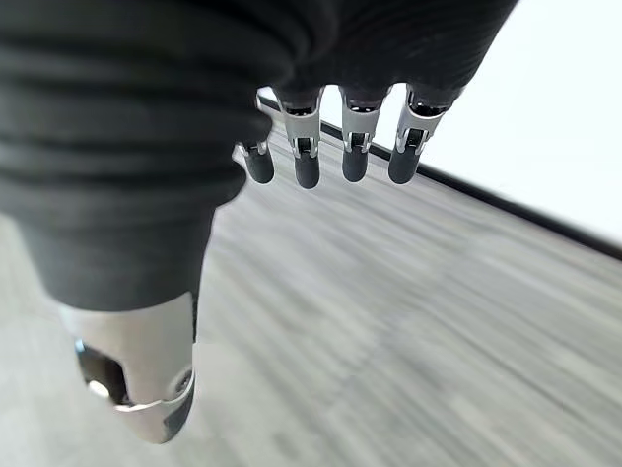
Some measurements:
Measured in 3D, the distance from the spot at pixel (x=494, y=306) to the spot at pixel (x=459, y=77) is 53.4 centimetres.
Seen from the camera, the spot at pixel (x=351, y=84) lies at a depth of 10.4 centimetres.
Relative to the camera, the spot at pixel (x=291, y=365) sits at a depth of 49.2 centimetres.
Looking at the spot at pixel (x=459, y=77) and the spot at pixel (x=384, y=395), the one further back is the spot at pixel (x=384, y=395).
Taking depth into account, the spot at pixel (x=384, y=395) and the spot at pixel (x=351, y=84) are 46.5 centimetres apart.
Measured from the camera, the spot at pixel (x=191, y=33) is 4.3 centimetres away.
